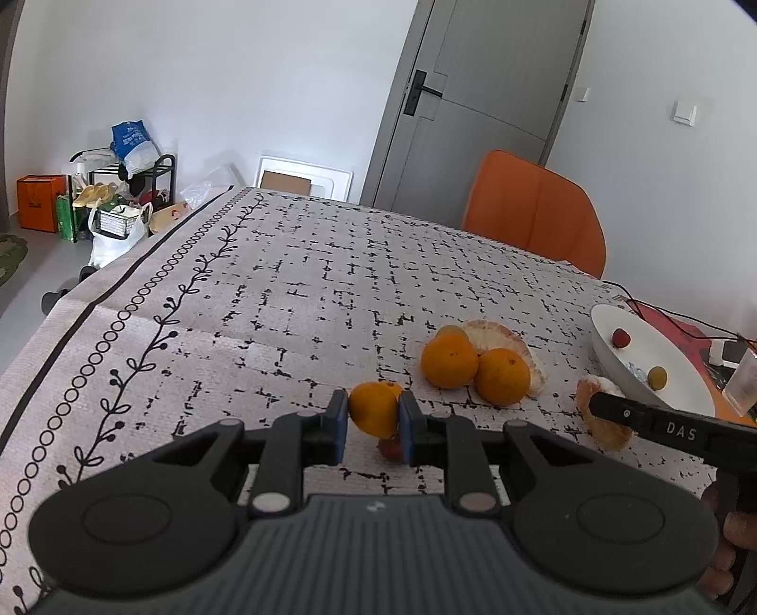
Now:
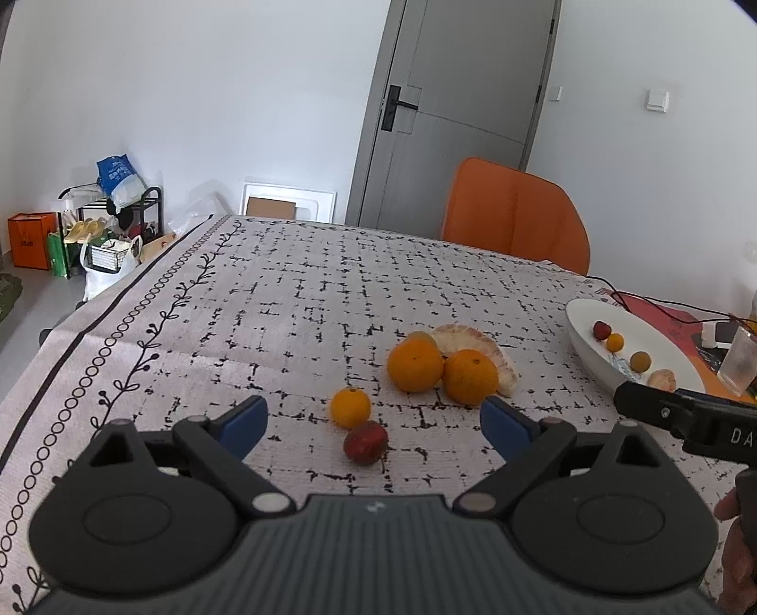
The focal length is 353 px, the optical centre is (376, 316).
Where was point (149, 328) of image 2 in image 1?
[167, 302]
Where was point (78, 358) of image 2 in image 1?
[88, 331]
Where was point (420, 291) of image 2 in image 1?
[448, 282]
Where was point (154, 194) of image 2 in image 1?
[168, 162]
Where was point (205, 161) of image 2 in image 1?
[222, 131]
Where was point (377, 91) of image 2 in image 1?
[403, 74]
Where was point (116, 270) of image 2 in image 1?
[124, 236]
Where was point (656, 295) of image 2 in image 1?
[667, 307]
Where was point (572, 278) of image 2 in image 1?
[590, 282]
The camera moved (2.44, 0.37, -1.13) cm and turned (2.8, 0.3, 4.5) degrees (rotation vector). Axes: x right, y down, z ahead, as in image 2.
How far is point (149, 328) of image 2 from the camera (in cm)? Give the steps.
Match in image 1: (167, 302)
Lens distortion: too large to triangulate
Depth ≈ 23.9 cm
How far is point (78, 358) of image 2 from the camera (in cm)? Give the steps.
Match in image 1: (88, 331)
Lens distortion: too large to triangulate
Depth ≈ 18.7 cm
